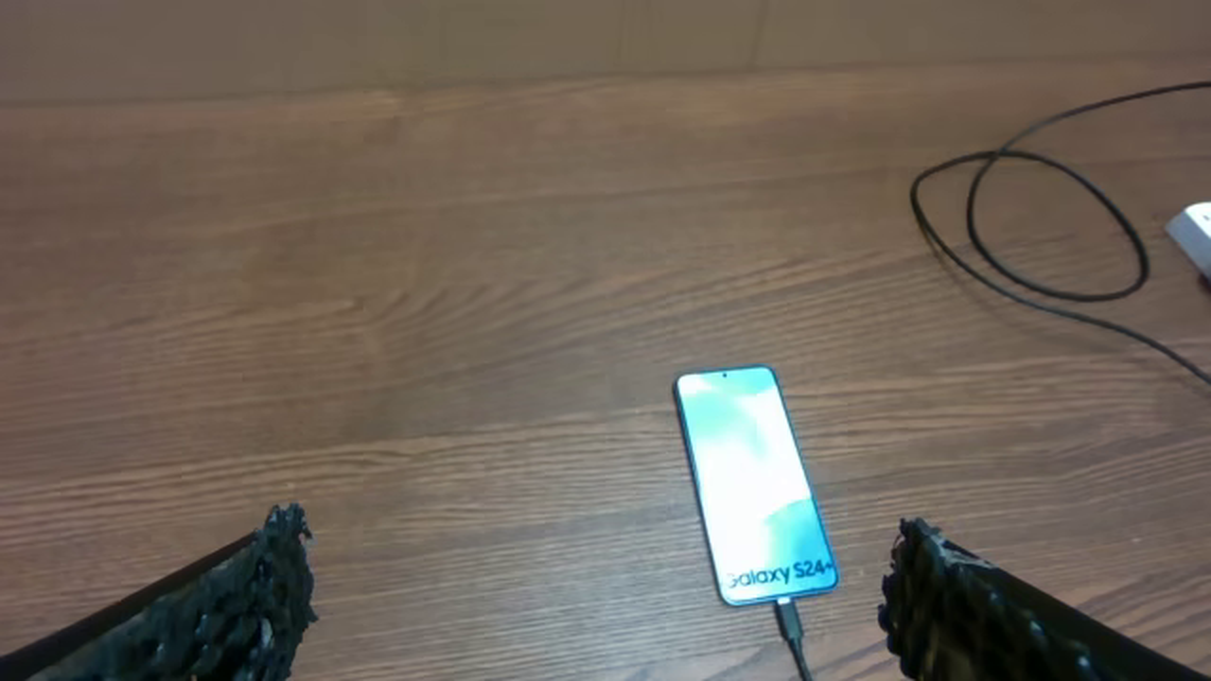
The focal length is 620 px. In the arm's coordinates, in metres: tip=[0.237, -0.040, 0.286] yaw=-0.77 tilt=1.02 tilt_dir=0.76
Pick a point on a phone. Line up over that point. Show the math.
Phone: at (771, 555)
Where the gripper would land: below the picture
Gap right in the picture ≈ 0.126 m
Gap up in the picture ≈ 0.071 m
Picture right, in the arm's axes = (cos(yaw), sin(yaw)) = (cos(-0.77), sin(-0.77)) = (0.718, -0.696)
Picture up, in the arm's axes = (-sin(yaw), cos(yaw)) = (0.696, 0.718)
Move = gap right · picture right + gap up · picture up = 0.126 · (0.718, -0.696) + 0.071 · (0.696, 0.718) = (0.140, -0.037) m
New position = tip + move = (0.237, -0.040) + (0.140, -0.037) = (0.377, -0.077) m
Length of the move = √(0.140² + (-0.037)²) = 0.145 m
Lined up before the move (within 0.02 m)? 0.145 ≥ 0.02, so no
